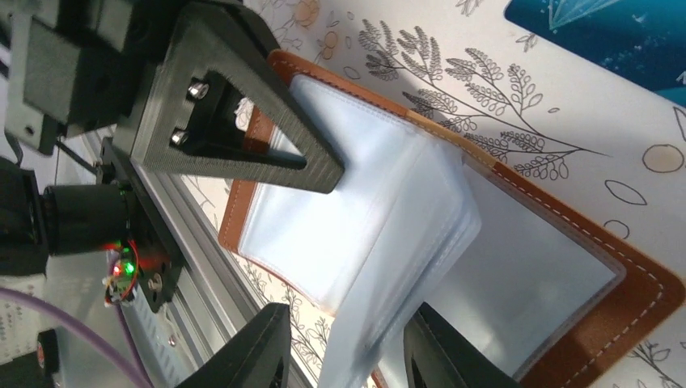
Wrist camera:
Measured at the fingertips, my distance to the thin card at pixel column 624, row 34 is 11.3 centimetres.
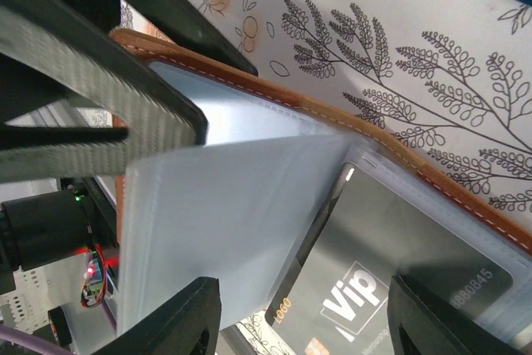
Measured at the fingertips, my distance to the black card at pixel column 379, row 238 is 2.7 centimetres.
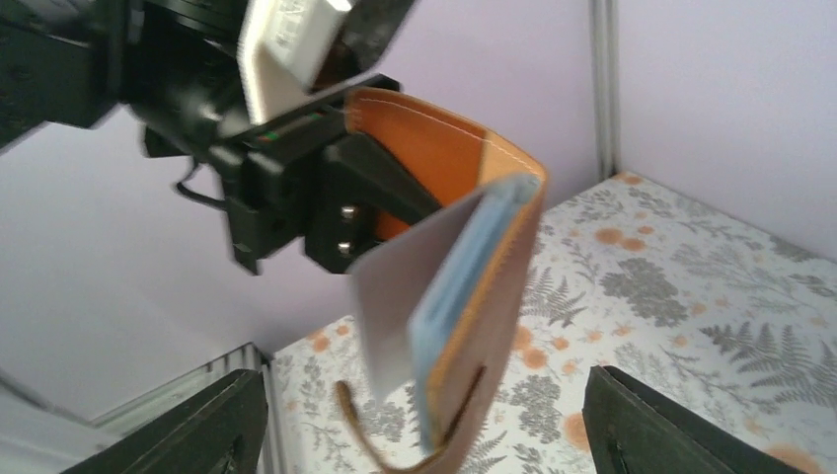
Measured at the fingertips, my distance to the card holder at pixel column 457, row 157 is 8.6 centimetres.
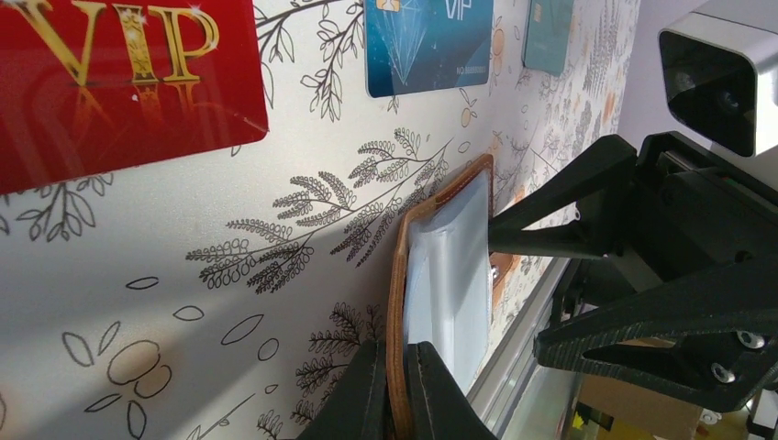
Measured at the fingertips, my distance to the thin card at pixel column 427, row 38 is 10.0 centimetres.
